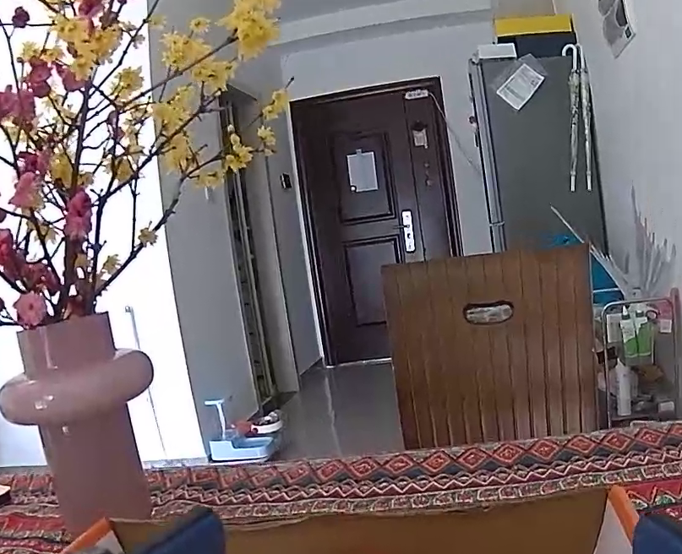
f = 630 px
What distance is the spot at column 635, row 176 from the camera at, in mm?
2176 mm, roughly.
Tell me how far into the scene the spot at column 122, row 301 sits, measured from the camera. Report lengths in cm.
About 285.3 cm from the camera.
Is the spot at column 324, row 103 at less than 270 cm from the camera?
No
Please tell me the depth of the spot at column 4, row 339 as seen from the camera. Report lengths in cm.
Depth: 296.1 cm.
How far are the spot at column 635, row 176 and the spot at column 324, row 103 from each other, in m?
The distance is about 3.025 m.
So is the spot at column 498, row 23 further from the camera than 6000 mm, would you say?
No
